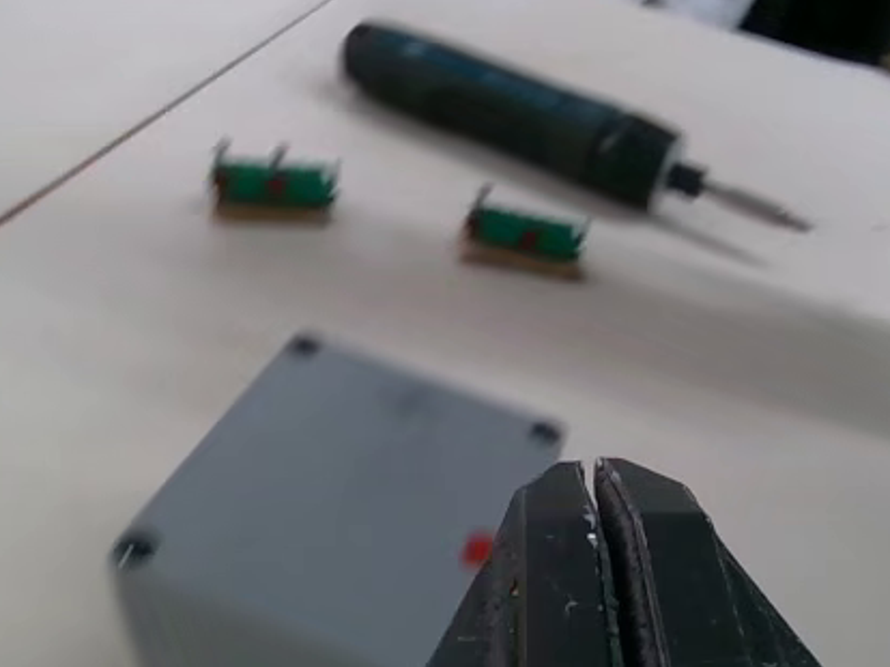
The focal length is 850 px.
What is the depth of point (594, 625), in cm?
6.6
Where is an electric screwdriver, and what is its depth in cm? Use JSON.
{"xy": [592, 143], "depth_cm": 36.9}
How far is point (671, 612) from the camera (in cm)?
6.6
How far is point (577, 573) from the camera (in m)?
0.07
